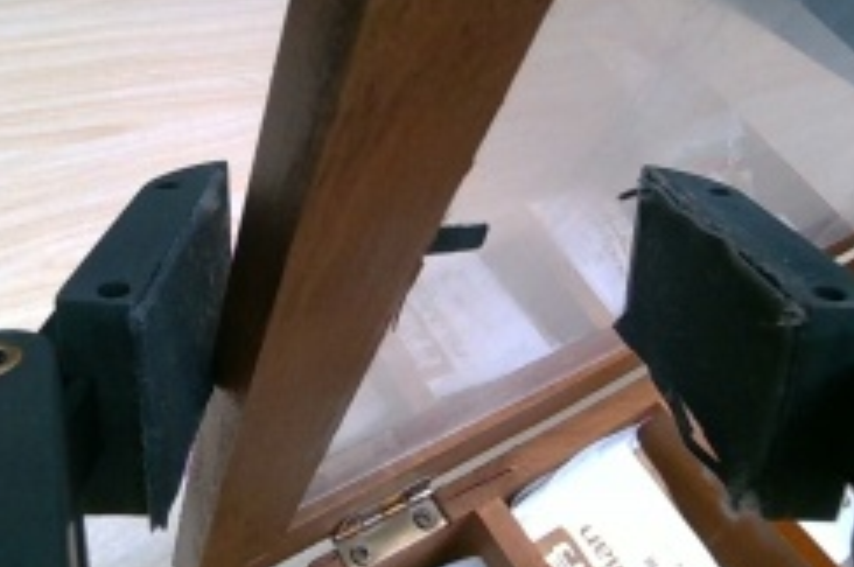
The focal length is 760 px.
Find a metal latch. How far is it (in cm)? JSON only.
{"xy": [390, 526], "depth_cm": 15.6}
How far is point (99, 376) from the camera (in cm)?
6.9
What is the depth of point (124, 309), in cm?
6.7
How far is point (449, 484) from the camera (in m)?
0.166
